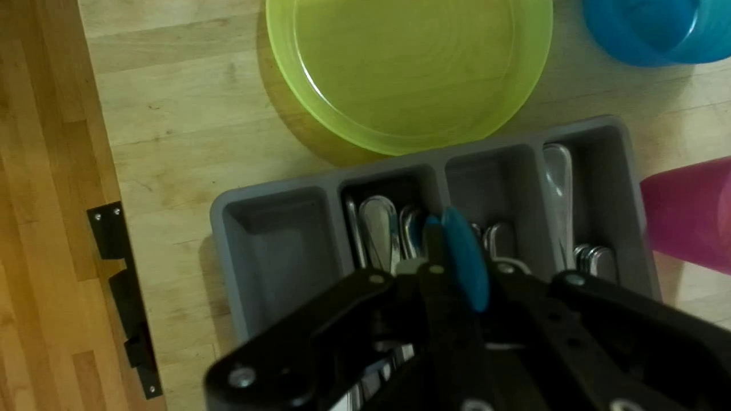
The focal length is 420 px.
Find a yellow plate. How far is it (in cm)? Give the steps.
Location: (412, 72)
Opposite edges: (284, 77), (538, 77)
Apparent size = 538 - 284 = 254 px
Physical size ≈ 16.4 cm
Depth = focal length * physical size / apparent size = 420 * 16.4 / 254 = 27.1 cm
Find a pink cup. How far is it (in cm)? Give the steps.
Location: (686, 193)
Opposite edges: (685, 166), (685, 260)
Apparent size = 260 - 166 = 94 px
Physical size ≈ 5.8 cm
Depth = focal length * physical size / apparent size = 420 * 5.8 / 94 = 25.9 cm
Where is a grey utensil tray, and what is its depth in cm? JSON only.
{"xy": [277, 220], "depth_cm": 27.6}
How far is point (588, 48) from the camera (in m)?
0.301
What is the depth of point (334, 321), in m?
0.101
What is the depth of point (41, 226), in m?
1.123
